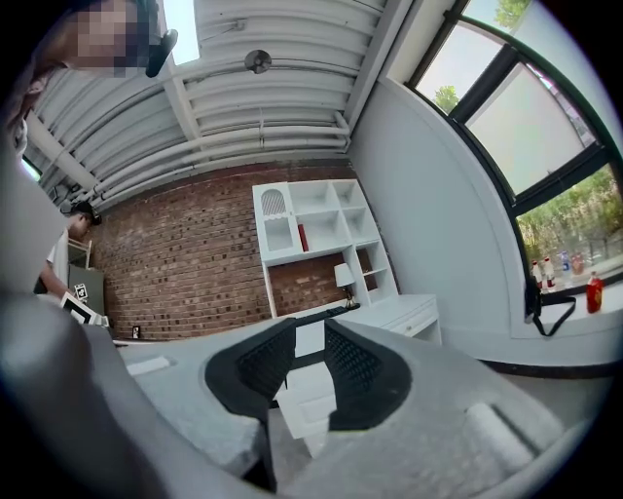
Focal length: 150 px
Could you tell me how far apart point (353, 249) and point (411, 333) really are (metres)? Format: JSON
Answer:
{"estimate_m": 0.71}
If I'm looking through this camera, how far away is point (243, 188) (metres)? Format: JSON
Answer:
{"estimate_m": 1.47}
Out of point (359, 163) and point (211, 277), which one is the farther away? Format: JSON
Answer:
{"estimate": "point (359, 163)"}
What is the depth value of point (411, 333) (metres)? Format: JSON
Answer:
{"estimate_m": 0.65}
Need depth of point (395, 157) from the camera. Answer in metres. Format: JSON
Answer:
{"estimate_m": 1.11}
